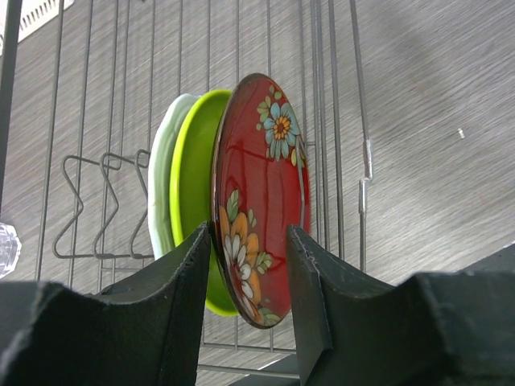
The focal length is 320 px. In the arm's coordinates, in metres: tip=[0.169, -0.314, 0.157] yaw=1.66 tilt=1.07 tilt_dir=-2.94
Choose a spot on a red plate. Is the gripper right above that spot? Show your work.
Red plate: at (260, 186)
Going straight down, the gripper lands at: (271, 239)
Gap right in the image ≈ -0.005 m
Gap up in the image ≈ 0.034 m
Image right, in the arm's axes = (cos(yaw), sin(yaw)) = (cos(1.66), sin(1.66)) = (-0.089, 0.996)
Image up, in the arm's axes = (-sin(yaw), cos(yaw)) = (-0.996, -0.089)
Move = gap right × image right + gap up × image up = -0.005 × (-0.089, 0.996) + 0.034 × (-0.996, -0.089) = (-0.033, -0.008) m
Target = tip + move = (0.169, -0.314) + (-0.033, -0.008) = (0.136, -0.322) m
Length of the move = √((-0.033)² + (-0.008)²) = 0.034 m
Lined up (within 0.02 m)? 0.034 ≥ 0.02, so no
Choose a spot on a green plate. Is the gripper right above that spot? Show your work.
Green plate: at (191, 170)
Going straight down, the gripper lands at: (271, 239)
Gap right in the image ≈ -0.031 m
Gap up in the image ≈ 0.032 m
Image right, in the arm's axes = (cos(yaw), sin(yaw)) = (cos(1.66), sin(1.66)) = (-0.089, 0.996)
Image up, in the arm's axes = (-sin(yaw), cos(yaw)) = (-0.996, -0.089)
Move = gap right × image right + gap up × image up = -0.031 × (-0.089, 0.996) + 0.032 × (-0.996, -0.089) = (-0.029, -0.034) m
Target = tip + move = (0.169, -0.314) + (-0.029, -0.034) = (0.140, -0.348) m
Length of the move = √((-0.029)² + (-0.034)²) = 0.045 m
Lined up (within 0.02 m)? 0.045 ≥ 0.02, so no
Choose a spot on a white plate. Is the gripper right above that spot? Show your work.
White plate: at (159, 162)
Going straight down, the gripper lands at: (271, 239)
Gap right in the image ≈ -0.045 m
Gap up in the image ≈ 0.035 m
Image right, in the arm's axes = (cos(yaw), sin(yaw)) = (cos(1.66), sin(1.66)) = (-0.089, 0.996)
Image up, in the arm's axes = (-sin(yaw), cos(yaw)) = (-0.996, -0.089)
Move = gap right × image right + gap up × image up = -0.045 × (-0.089, 0.996) + 0.035 × (-0.996, -0.089) = (-0.031, -0.048) m
Target = tip + move = (0.169, -0.314) + (-0.031, -0.048) = (0.138, -0.362) m
Length of the move = √((-0.031)² + (-0.048)²) = 0.057 m
Lined up (within 0.02 m)? 0.057 ≥ 0.02, so no
